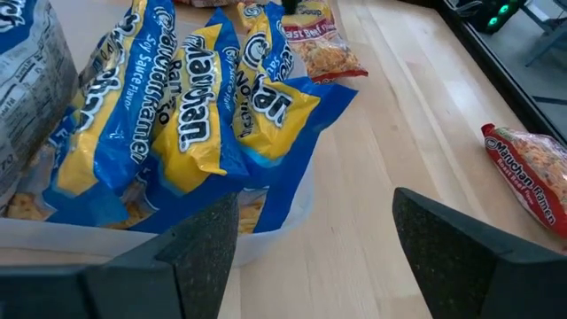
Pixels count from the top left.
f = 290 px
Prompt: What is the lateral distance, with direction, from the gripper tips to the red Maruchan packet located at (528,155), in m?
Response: right 0.230 metres

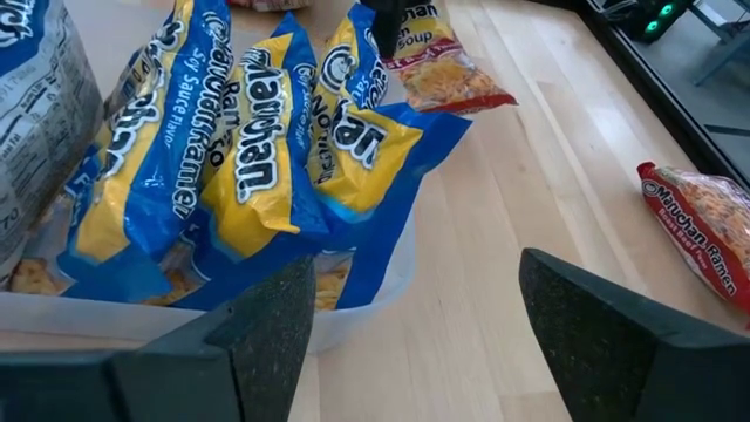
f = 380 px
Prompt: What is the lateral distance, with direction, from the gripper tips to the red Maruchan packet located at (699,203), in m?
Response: right 0.229 metres

